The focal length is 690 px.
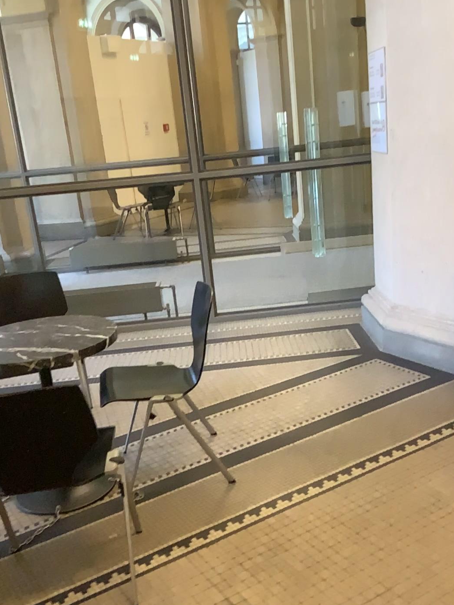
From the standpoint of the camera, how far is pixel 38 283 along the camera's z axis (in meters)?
3.94

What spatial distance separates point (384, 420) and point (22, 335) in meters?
1.78

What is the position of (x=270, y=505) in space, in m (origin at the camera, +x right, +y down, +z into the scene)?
(0.18, 0.83, 2.80)

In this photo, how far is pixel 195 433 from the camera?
10.1 ft

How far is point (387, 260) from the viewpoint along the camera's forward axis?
4.39 m

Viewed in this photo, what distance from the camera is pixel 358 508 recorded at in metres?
2.70

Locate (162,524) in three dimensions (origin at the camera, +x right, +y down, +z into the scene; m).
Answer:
(-0.26, 0.88, 2.73)

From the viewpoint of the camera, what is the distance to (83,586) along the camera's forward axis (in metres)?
2.40

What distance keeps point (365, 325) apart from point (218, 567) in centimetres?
254

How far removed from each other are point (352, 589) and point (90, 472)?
95 centimetres

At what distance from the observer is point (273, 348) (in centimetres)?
465

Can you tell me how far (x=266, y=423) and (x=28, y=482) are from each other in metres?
1.59

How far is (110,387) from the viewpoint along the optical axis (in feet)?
11.2

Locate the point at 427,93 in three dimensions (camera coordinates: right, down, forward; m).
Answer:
(1.10, -1.15, 3.84)

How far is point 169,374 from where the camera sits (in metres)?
3.60

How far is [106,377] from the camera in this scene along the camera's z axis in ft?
11.4
